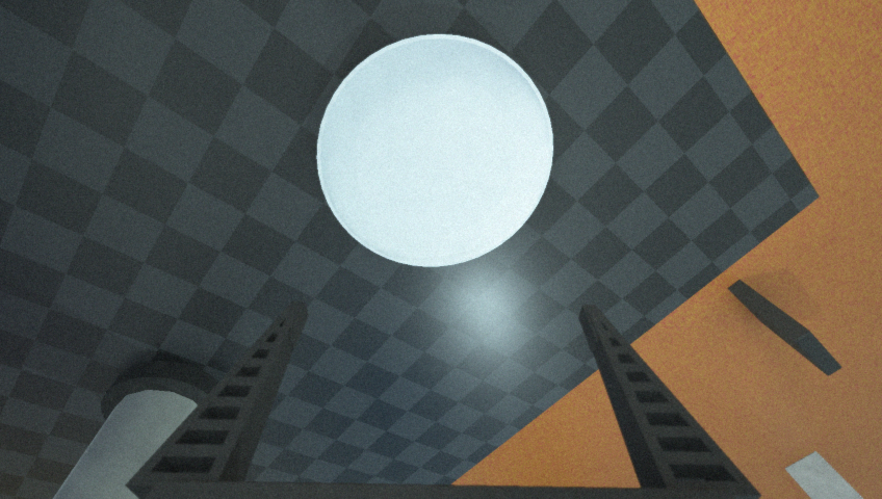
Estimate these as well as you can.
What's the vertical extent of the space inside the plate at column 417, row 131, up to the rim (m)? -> 0.010
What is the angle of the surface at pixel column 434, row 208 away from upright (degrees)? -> 90
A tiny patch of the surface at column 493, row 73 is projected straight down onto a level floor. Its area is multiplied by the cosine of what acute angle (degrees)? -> 21
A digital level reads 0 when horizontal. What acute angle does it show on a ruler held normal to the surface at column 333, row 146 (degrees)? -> 65
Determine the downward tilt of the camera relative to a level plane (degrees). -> 58
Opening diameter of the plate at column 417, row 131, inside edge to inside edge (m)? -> 0.149
